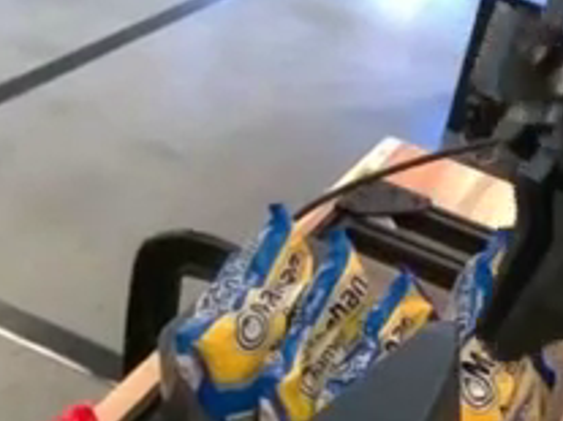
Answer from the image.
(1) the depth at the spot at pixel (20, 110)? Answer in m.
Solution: 2.371 metres
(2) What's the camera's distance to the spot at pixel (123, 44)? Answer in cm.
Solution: 280.2 centimetres
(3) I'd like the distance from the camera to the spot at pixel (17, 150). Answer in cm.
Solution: 221.0 centimetres
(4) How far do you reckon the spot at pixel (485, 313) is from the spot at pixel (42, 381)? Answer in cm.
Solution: 134.0 centimetres
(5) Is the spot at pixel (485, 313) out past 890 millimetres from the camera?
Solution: No
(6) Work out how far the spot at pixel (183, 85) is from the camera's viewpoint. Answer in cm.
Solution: 264.2 centimetres
